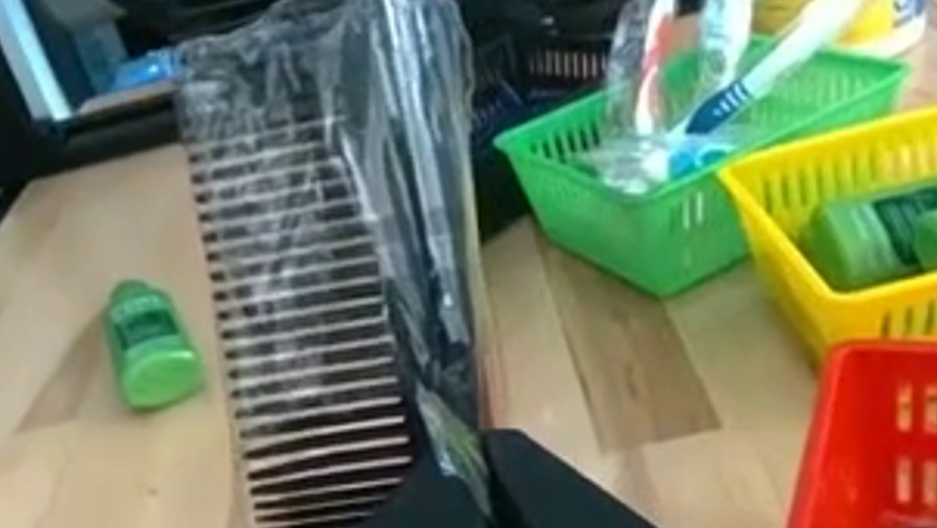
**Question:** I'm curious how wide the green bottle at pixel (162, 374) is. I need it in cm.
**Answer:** About 3.7 cm

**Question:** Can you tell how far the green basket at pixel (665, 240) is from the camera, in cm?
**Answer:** About 41.4 cm

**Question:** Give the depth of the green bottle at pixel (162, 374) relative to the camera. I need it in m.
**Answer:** About 0.460 m

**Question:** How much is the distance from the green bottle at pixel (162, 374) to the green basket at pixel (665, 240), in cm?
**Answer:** About 23.0 cm

